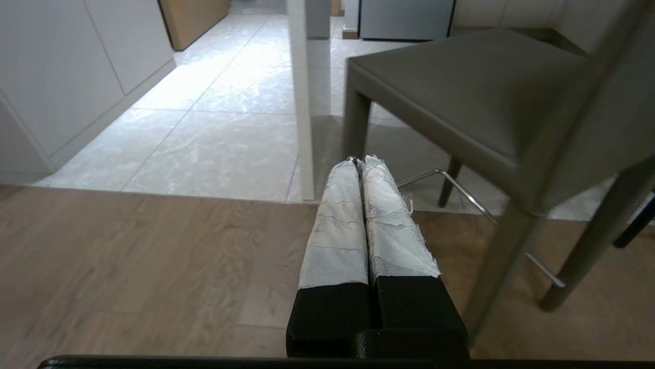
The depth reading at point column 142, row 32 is 167 cm.
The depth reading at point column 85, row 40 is 134 cm.
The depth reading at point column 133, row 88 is 163 cm.
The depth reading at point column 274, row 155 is 132 cm.
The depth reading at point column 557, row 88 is 50 cm.
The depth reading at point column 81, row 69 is 133 cm.
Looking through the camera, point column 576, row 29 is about 200 cm away.
